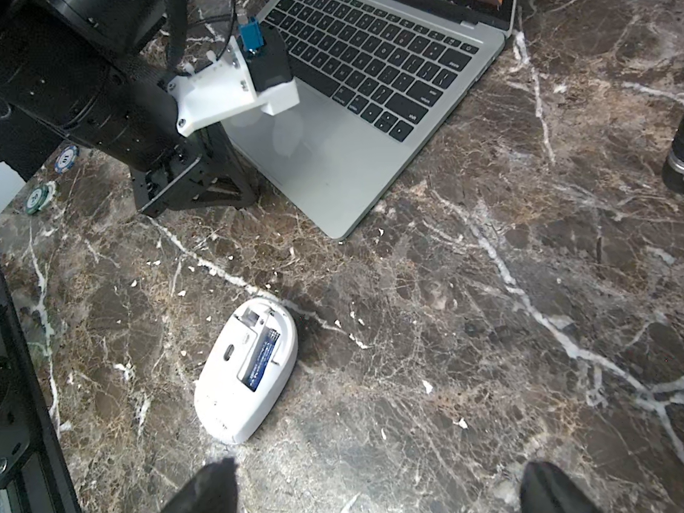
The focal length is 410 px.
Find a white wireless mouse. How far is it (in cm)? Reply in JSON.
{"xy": [247, 370], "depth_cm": 28.7}
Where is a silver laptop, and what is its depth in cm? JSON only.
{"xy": [392, 12], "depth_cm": 39.9}
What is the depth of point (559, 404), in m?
0.232
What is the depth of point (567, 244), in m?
0.262
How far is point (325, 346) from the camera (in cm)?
30.0
